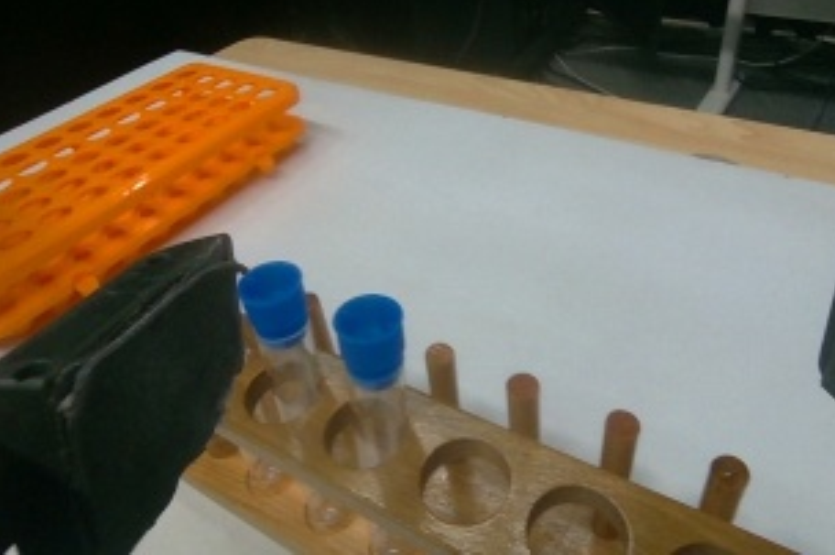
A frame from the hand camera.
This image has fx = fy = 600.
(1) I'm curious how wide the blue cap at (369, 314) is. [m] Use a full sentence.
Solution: The width across the blue cap at (369, 314) works out to 0.014 meters.
